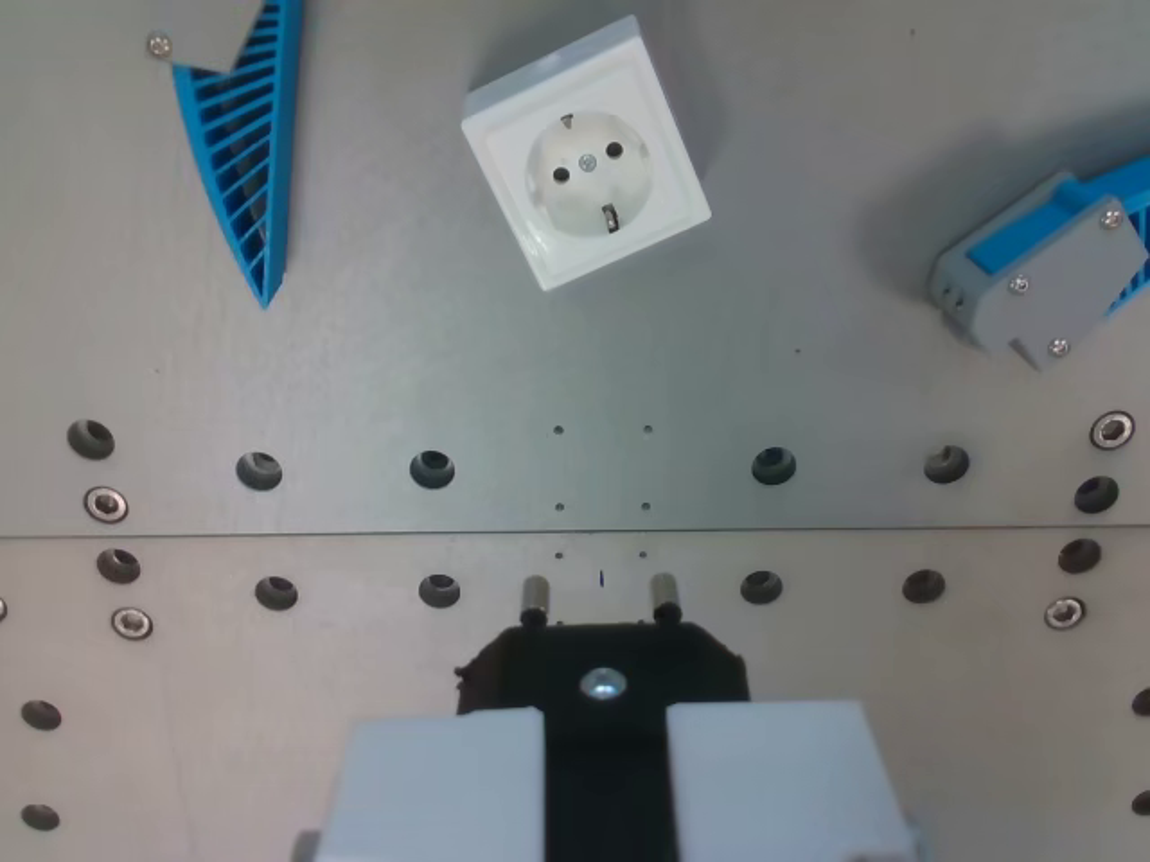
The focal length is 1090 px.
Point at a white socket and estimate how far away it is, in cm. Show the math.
Pixel: (572, 135)
Edges: (542, 59), (630, 254)
Size in pixels = sqrt((630 - 542)^2 + (254 - 59)^2) = 214 px
Physical size: about 6.8 cm
Depth = focal length * physical size / size in pixels = 1090 * 6.8 / 214 = 34.6 cm
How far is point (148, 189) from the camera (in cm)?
38.8
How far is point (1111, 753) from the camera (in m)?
0.53
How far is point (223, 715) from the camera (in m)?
0.50
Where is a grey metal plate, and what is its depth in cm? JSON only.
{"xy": [856, 133], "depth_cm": 38.6}
